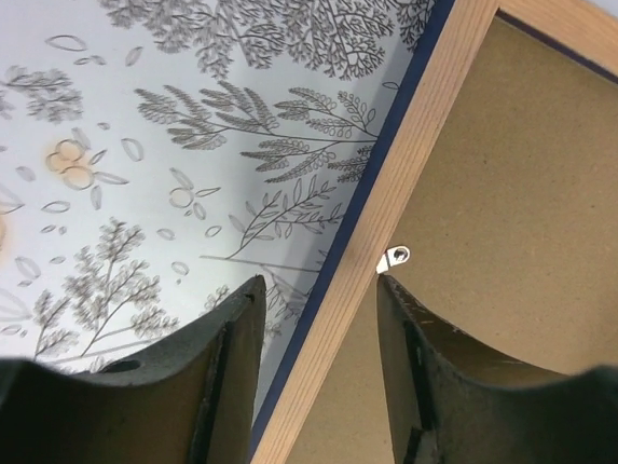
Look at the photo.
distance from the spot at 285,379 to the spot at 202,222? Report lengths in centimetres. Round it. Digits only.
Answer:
7
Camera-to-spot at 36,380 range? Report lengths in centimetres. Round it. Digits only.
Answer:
4
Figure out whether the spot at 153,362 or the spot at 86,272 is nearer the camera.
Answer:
spot at 153,362
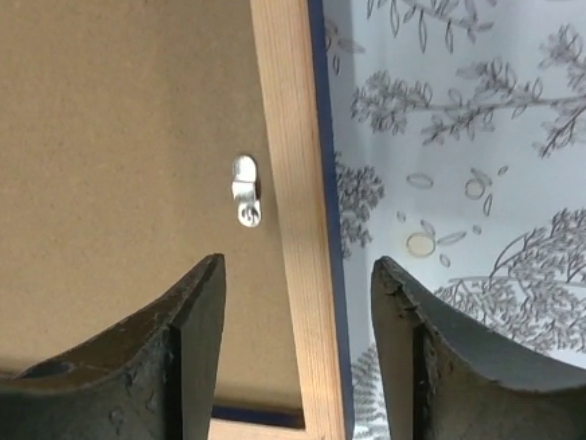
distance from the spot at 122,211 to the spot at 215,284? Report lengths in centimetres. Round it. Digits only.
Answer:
8
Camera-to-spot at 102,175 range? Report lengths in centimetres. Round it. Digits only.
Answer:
19
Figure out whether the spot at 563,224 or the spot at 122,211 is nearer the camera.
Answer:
spot at 563,224
